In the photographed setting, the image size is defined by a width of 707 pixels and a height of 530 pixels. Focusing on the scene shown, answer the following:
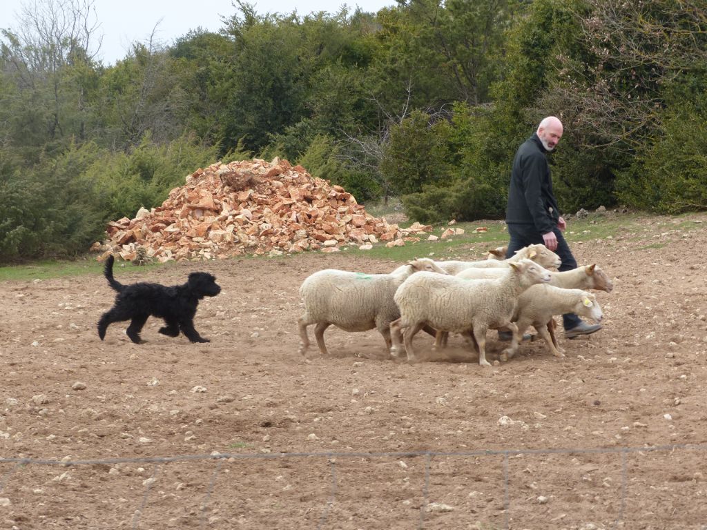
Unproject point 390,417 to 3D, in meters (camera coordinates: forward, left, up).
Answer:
(13.92, -0.29, -1.21)

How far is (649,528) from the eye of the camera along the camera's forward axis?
31.0 ft

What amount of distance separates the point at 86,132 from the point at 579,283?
5553cm

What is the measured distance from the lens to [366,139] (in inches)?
2758

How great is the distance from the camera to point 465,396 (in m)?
15.0

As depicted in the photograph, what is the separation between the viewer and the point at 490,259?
2125 cm

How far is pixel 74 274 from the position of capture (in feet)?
112

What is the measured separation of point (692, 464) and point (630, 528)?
5.78 ft

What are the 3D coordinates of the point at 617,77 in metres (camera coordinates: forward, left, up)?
(44.84, -6.70, 4.76)

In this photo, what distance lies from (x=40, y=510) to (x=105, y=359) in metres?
7.88

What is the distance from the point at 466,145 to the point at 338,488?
48593 mm

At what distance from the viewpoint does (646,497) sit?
10.2 m

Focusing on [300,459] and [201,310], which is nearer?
[300,459]

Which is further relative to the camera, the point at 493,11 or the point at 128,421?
the point at 493,11

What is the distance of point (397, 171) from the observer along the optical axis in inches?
2176

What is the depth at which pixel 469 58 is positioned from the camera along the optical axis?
2874 inches

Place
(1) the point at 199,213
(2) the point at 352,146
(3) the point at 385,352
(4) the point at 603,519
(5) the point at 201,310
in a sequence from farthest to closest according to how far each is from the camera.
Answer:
(2) the point at 352,146 > (1) the point at 199,213 > (5) the point at 201,310 > (3) the point at 385,352 > (4) the point at 603,519

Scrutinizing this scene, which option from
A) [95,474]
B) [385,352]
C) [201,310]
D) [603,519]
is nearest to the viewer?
[603,519]

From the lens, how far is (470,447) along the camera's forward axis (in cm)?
1256

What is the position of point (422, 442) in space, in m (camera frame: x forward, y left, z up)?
(12.85, -0.50, -1.29)

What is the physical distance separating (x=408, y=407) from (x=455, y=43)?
59416 mm

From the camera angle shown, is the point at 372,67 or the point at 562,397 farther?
the point at 372,67

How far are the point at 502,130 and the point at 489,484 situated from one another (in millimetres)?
41402
